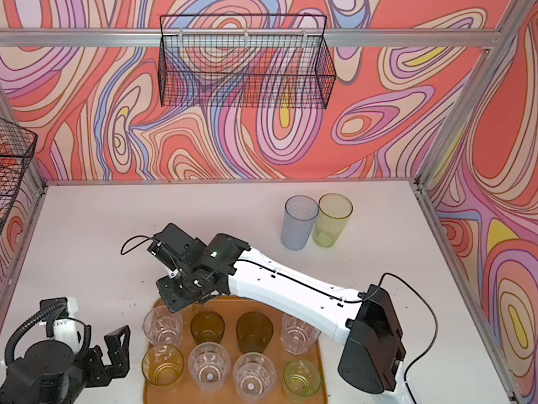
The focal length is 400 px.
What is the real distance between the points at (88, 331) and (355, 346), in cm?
35.2
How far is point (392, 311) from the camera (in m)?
0.537
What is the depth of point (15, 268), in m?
1.095
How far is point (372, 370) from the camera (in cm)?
50.8
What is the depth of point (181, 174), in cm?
126.0
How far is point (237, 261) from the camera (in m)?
0.585
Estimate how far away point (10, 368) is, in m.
0.462
